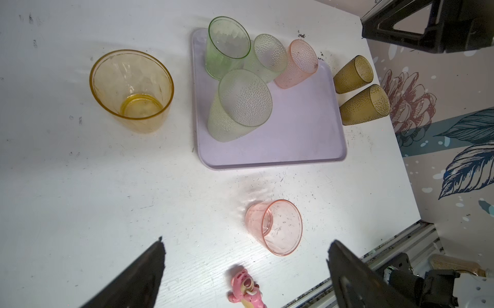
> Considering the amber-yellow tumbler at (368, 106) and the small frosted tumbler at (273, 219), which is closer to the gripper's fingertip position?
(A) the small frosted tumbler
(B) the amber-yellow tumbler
(A) the small frosted tumbler
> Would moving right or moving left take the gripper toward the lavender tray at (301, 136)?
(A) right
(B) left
(A) right
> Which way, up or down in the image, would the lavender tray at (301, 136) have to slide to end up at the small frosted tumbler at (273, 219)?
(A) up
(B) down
(B) down
